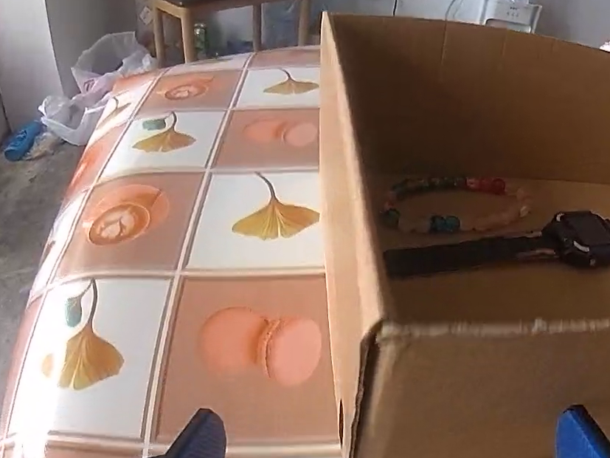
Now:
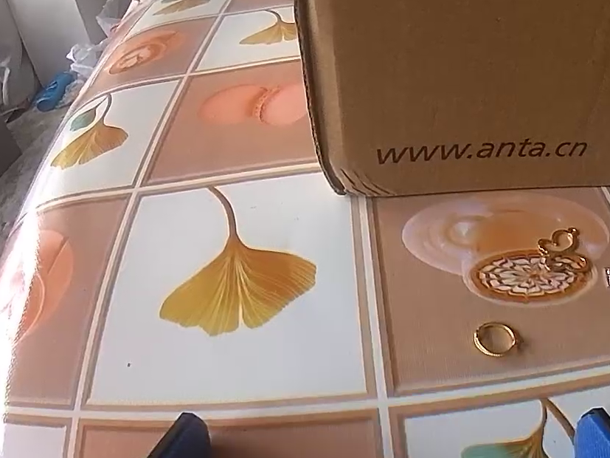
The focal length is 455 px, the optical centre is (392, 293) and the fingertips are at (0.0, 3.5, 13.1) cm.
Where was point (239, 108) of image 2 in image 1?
[241, 347]
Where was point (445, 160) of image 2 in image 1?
out of view
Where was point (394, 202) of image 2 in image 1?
out of view
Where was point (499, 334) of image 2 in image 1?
out of view
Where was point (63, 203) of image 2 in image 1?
[67, 443]
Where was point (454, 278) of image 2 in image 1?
out of view
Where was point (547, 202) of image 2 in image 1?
out of view
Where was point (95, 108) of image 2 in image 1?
[80, 297]
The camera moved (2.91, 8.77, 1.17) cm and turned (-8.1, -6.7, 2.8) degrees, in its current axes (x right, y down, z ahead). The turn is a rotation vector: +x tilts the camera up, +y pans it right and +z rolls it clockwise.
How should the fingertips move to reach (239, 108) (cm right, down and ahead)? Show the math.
Same point in image 1: (241, 347)
Lens distortion: too large to triangulate
Depth by eye ≈ 19.7 cm
Right of the camera ≈ -7.4 cm
Down from the camera ≈ -8.9 cm
From the fingertips = (right, down, depth) - fingertips = (-7.4, -8.9, 19.7) - (0.0, 3.5, 13.1) = (-7.4, -12.4, 6.6) cm
Would the fingertips close on that exact spot? no
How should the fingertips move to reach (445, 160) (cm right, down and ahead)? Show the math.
Same point in image 1: out of view, so can't triangulate
Depth by eye ≈ 14.8 cm
Right of the camera ≈ 1.8 cm
Down from the camera ≈ -4.5 cm
From the fingertips = (right, down, depth) - fingertips = (1.8, -4.5, 14.8) - (0.0, 3.5, 13.1) = (1.8, -8.0, 1.7) cm
Would the fingertips close on that exact spot? no
